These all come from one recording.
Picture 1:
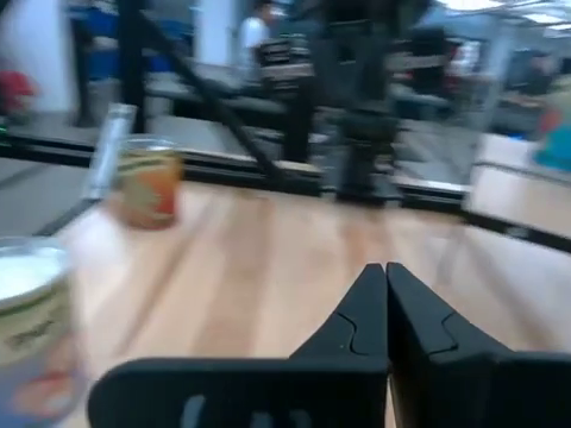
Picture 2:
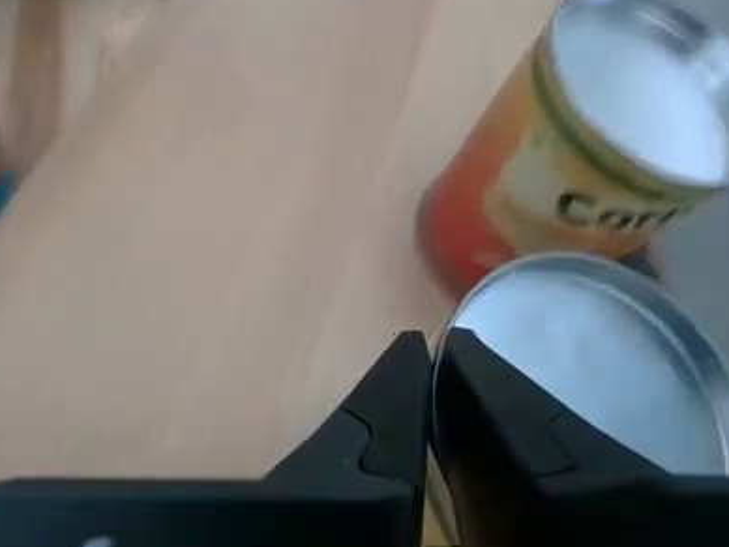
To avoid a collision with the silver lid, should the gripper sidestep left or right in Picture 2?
left
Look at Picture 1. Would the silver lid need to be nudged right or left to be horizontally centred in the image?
right
